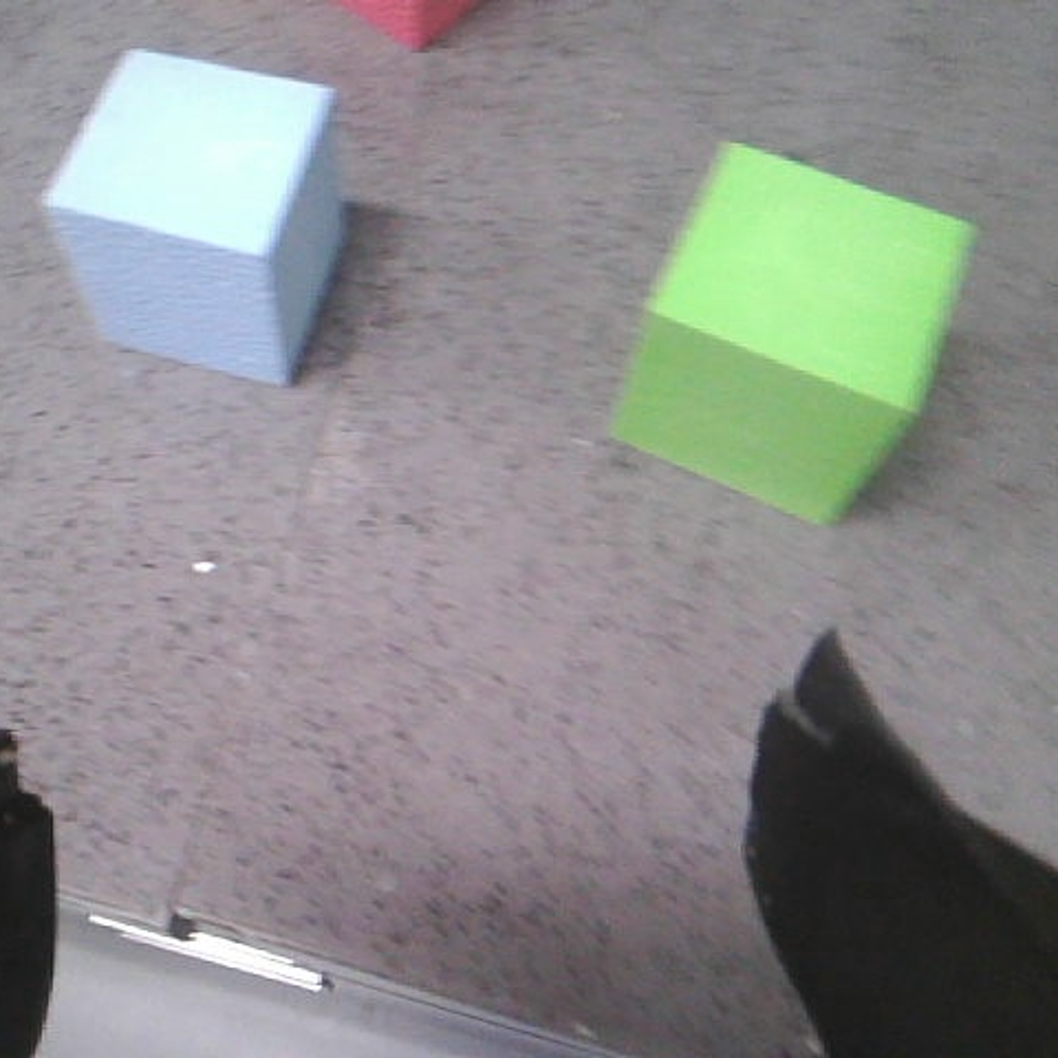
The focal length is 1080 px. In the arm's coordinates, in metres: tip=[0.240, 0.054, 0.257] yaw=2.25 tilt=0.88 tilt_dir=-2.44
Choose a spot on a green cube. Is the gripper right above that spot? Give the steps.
Green cube: at (801, 307)
Spot straight below the gripper: (418, 973)
Offset right in the image: about 0.096 m
Offset up in the image: about 0.135 m
Image right, in the arm's axes = (cos(yaw), sin(yaw)) = (cos(2.25), sin(2.25)) = (-0.628, 0.778)
Image up, in the arm's axes = (-sin(yaw), cos(yaw)) = (-0.778, -0.628)
Move = offset right * image right + offset up * image up = 0.096 * (-0.628, 0.778) + 0.135 * (-0.778, -0.628) = (-0.165, -0.010) m
Target = tip + move = (0.240, 0.054) + (-0.165, -0.010) = (0.075, 0.044) m
Distance to move = sqrt((-0.165)^2 + (-0.010)^2) = 0.165 m
Lined up (within 0.02 m)? 0.165 >= 0.02, so no
